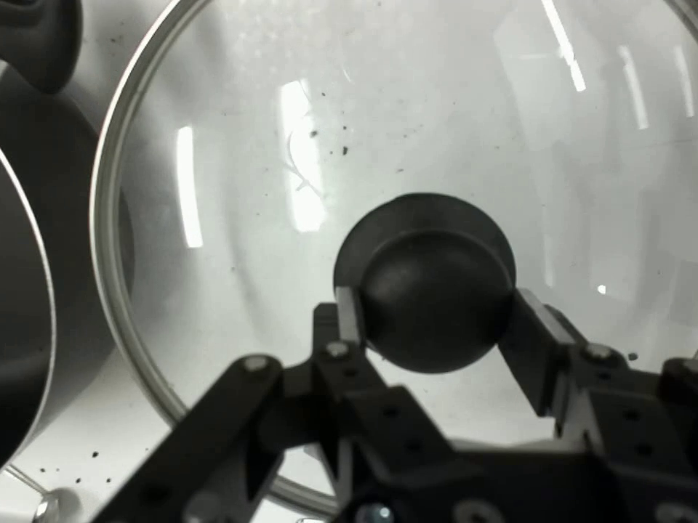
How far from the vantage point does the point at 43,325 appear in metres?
0.336

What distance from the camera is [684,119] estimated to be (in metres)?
0.274

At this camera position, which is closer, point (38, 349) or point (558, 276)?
point (558, 276)

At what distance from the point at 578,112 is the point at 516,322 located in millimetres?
167

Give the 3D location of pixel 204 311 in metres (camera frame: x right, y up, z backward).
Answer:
(-0.088, -0.031, -0.323)

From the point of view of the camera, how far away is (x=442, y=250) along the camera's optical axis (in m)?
0.152

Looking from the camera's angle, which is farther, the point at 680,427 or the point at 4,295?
the point at 4,295

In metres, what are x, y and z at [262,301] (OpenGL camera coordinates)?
(-0.052, -0.024, -0.318)

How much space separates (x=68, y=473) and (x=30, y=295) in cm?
13.2

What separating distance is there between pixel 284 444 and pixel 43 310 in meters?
0.283

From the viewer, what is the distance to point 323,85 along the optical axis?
0.927 feet

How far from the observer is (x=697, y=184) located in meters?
0.283

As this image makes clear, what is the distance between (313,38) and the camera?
0.906ft

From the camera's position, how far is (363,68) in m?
0.279

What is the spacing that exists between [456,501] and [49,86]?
23.2 cm

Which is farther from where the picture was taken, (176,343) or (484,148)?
(176,343)

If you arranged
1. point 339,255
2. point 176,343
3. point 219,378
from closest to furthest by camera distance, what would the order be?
point 219,378, point 339,255, point 176,343

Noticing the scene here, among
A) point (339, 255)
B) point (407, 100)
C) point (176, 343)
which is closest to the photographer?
point (339, 255)

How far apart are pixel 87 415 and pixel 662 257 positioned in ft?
1.201

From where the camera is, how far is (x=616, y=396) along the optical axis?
10.4cm

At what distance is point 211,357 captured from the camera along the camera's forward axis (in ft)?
1.086

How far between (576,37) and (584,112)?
3.7 cm

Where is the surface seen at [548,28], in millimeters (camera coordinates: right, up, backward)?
(99, 115, -268)
